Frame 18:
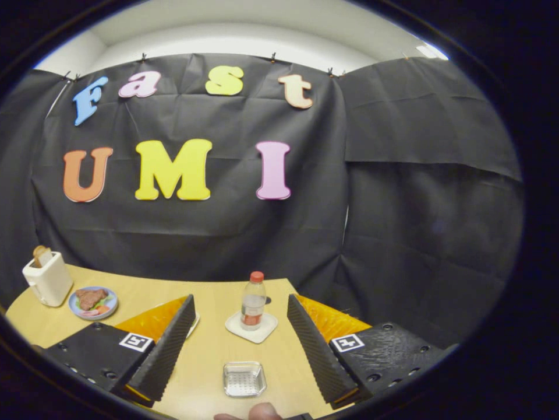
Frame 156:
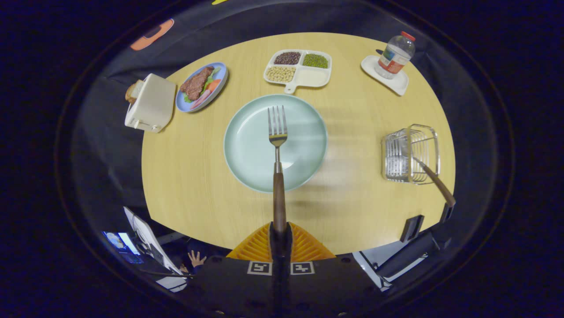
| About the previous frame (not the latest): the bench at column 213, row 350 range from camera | 0.314 m |
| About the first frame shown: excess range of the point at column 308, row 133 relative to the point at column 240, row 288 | 0.161 m |
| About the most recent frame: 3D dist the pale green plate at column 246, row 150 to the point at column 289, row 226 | 0.207 m |
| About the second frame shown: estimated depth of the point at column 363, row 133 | 0.260 m |
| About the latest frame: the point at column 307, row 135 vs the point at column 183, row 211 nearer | the point at column 307, row 135 |
